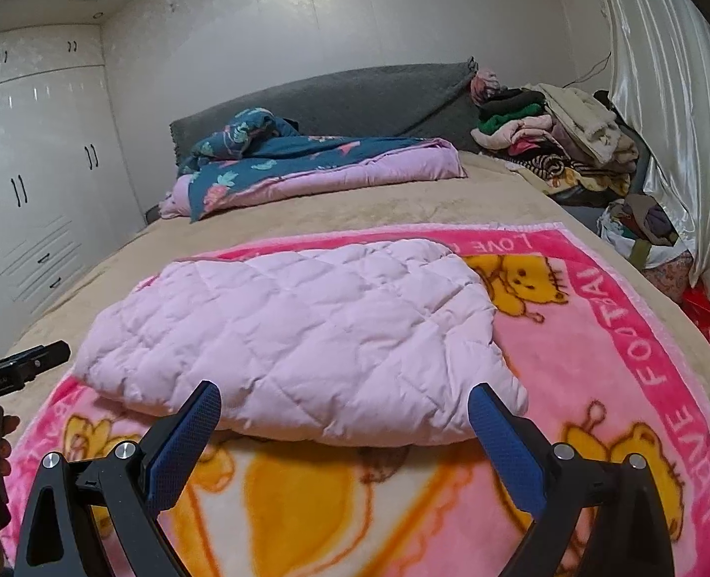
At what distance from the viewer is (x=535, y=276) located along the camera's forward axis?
1.471ft

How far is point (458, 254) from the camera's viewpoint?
1.859 feet

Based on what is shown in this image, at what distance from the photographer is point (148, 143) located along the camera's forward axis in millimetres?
2031

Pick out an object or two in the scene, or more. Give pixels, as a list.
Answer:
- shiny curtain (672, 98)

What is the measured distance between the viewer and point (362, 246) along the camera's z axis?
1.398 ft

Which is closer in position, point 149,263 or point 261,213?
point 149,263

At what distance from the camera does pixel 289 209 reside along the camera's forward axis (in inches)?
42.55

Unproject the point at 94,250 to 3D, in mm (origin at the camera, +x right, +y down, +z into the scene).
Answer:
(-2138, -342, 1837)

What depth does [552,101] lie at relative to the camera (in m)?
1.160

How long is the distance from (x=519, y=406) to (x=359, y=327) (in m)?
0.156

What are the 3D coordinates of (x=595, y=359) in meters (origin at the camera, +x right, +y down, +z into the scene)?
(0.296, 0.083, 0.282)

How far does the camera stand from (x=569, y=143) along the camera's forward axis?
1141 mm

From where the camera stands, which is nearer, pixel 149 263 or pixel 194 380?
pixel 194 380

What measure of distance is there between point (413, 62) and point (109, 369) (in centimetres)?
226.3

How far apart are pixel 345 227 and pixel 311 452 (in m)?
0.643

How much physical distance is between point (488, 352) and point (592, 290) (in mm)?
323

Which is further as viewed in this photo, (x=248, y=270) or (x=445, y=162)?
(x=445, y=162)

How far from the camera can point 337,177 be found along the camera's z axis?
3.825 feet
